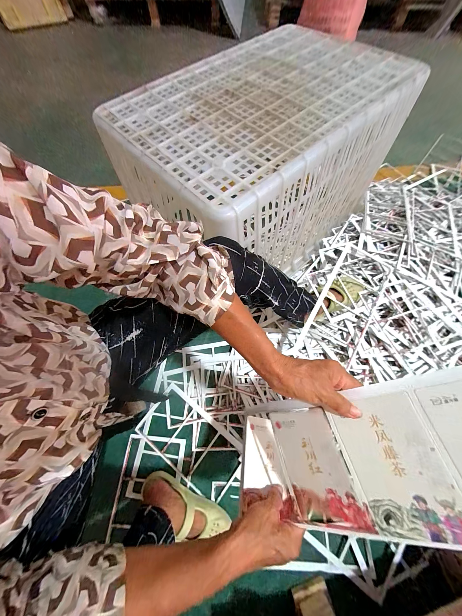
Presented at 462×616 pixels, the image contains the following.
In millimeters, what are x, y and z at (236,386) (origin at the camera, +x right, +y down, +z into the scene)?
(15, 233, 578)

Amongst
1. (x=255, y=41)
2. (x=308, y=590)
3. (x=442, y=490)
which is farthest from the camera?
(x=255, y=41)

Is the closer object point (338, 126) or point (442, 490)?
point (442, 490)

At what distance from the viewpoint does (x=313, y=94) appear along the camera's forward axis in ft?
1.414

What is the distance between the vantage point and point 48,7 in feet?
4.513

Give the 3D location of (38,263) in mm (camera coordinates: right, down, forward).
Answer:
(-159, -37, 161)

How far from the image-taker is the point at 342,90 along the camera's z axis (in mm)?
445

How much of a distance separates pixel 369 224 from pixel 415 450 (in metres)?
0.743

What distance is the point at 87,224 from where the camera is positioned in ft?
0.536

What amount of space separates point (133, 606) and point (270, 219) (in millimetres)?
555

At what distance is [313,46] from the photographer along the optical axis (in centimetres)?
51.8

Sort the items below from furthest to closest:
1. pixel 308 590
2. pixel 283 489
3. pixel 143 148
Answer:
pixel 308 590 > pixel 143 148 > pixel 283 489

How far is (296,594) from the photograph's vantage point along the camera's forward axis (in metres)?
0.439

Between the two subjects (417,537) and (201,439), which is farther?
(201,439)

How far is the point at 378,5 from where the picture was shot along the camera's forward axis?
4.336 feet

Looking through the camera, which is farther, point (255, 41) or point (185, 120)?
point (255, 41)

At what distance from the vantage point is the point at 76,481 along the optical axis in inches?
11.85

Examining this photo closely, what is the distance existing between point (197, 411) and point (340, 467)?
16.44 inches

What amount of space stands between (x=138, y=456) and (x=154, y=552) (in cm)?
36.4

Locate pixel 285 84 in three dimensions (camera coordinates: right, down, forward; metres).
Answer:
(0.128, -0.520, 0.455)

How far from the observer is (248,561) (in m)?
0.237

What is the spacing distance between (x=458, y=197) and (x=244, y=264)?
1.190 m

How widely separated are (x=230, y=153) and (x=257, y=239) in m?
0.165
